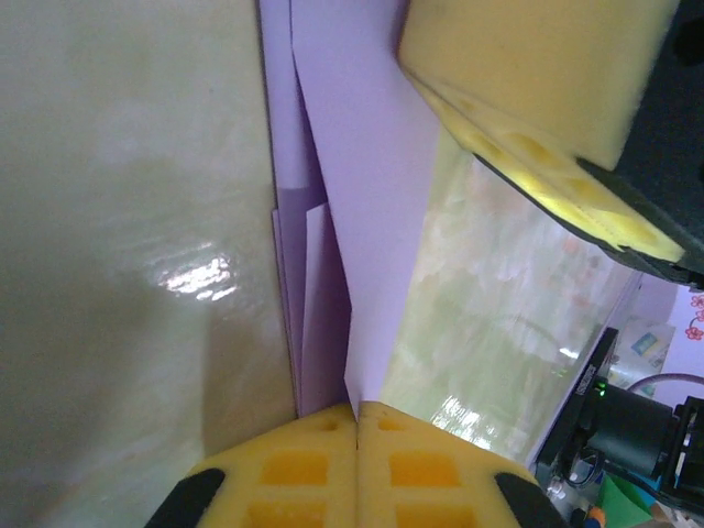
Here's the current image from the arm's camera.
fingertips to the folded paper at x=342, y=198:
4.6 cm
